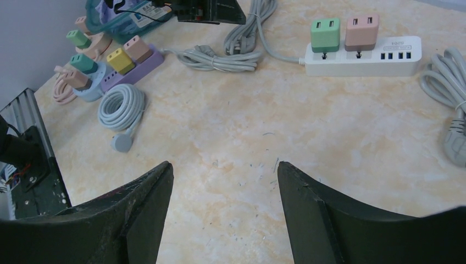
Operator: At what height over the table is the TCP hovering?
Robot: 8.3 inches
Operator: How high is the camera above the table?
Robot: 13.5 inches
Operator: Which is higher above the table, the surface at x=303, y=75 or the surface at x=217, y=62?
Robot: The surface at x=217, y=62
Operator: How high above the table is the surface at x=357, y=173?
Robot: 0.0 inches
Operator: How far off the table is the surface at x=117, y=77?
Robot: 1.2 inches
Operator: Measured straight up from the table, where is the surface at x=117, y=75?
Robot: 1.2 inches
